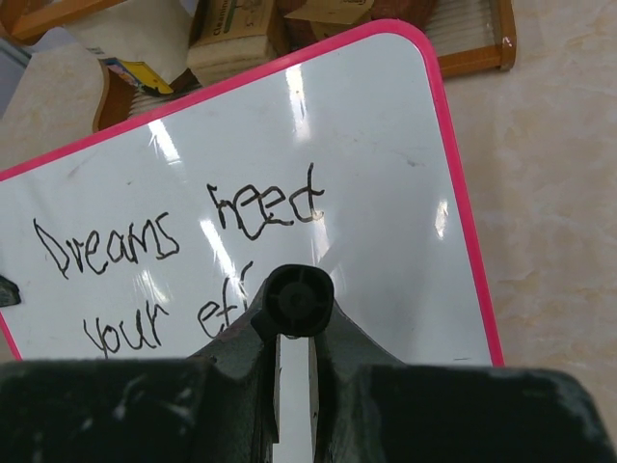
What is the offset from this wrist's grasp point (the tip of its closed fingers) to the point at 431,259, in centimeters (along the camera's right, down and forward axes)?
(6.7, -0.7, 4.4)

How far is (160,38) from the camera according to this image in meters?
0.420

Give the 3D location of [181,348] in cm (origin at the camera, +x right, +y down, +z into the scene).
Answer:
(-8.4, 7.6, 24.8)

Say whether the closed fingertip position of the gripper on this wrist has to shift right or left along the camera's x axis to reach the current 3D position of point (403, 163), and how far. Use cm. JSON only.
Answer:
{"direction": "right", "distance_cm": 5.1}

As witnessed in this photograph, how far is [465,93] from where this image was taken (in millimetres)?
352

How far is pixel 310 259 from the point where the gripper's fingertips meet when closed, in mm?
62

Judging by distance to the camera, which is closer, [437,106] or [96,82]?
[437,106]

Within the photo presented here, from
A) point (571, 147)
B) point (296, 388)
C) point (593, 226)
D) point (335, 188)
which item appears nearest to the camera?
point (335, 188)

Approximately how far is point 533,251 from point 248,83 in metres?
0.238

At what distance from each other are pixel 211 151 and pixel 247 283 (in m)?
0.078

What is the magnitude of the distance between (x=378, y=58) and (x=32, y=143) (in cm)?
65.0

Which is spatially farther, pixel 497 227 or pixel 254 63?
pixel 254 63

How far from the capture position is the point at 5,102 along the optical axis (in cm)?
71.5

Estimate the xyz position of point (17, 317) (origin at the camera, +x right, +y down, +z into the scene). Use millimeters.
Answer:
(-221, 64, 284)

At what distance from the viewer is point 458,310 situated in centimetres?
19.5

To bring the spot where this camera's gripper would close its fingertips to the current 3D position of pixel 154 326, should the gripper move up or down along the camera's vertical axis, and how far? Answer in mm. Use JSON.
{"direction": "down", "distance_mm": 41}

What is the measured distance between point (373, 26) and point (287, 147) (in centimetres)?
7.0

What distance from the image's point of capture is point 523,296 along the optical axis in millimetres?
275

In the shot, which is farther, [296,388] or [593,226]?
[593,226]

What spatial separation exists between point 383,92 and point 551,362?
0.708 feet

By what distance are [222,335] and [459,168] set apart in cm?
13.9

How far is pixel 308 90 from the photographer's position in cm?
19.1

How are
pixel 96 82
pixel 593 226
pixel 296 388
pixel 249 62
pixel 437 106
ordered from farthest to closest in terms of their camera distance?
pixel 96 82, pixel 249 62, pixel 593 226, pixel 296 388, pixel 437 106

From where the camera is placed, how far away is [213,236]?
224 mm

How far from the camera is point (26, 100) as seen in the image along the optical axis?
66.7cm

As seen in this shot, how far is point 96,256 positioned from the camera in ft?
0.822

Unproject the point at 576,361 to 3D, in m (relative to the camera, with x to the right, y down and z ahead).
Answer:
(0.179, 0.085, 0.250)
